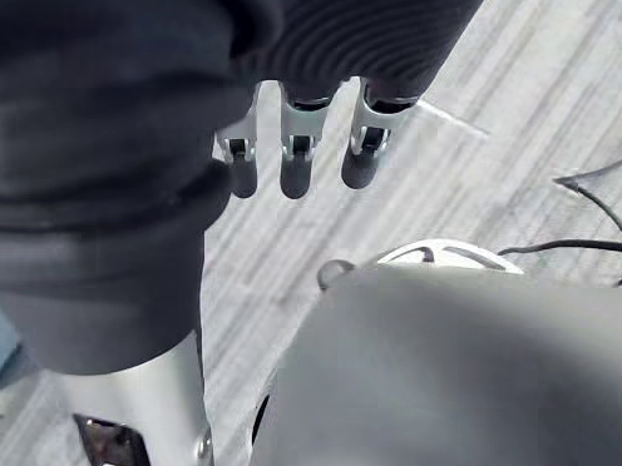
**camera to point (454, 213) distance pls
Measure in millimetres. Answer in a sentence.**
The camera sees point (454, 213) at a depth of 561 mm.

**camera to point (386, 77) distance pls
Measure in millimetres. Answer in a sentence.**
The camera sees point (386, 77) at a depth of 84 mm.

**camera to point (256, 219) distance pls
Measure in millimetres. Answer in a sentence.**
The camera sees point (256, 219) at a depth of 606 mm.

**camera to point (302, 128) distance pls
Measure in millimetres. Answer in a sentence.**
The camera sees point (302, 128) at a depth of 139 mm.

